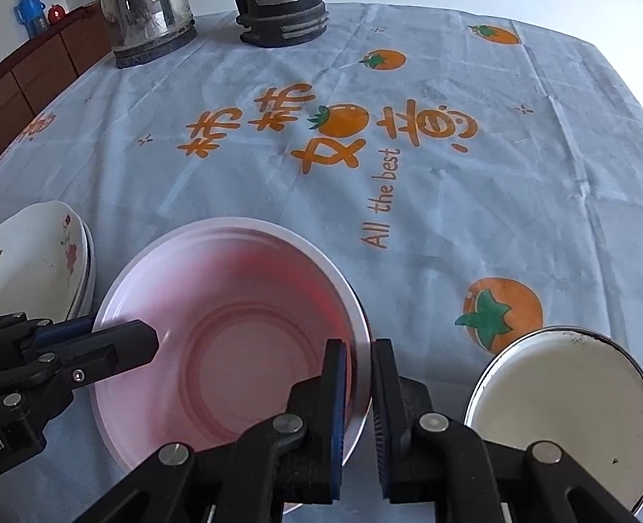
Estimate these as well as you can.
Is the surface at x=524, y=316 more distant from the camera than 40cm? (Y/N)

N.

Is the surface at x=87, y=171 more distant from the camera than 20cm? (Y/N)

Y.

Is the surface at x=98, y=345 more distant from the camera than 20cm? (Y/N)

N.

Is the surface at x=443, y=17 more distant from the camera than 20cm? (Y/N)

Y.

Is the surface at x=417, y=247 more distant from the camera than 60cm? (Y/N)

N.

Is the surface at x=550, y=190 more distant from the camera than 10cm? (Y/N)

Y.

